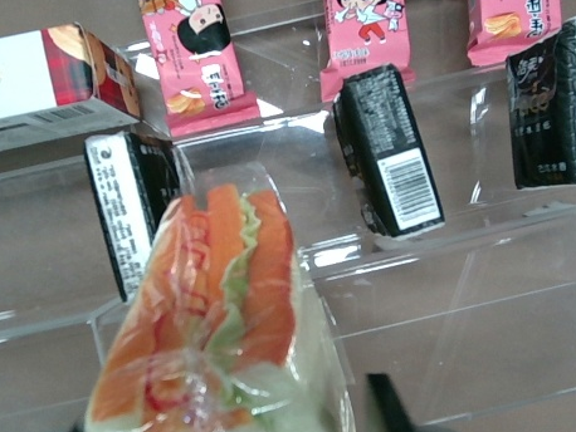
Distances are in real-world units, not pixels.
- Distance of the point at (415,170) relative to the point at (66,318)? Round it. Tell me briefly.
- Around 27cm.
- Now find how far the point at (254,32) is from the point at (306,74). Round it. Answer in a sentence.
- That's roughly 5cm.
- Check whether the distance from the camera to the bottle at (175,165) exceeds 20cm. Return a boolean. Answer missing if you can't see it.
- missing
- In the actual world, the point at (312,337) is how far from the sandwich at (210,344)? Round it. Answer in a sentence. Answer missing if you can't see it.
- That's roughly 3cm.
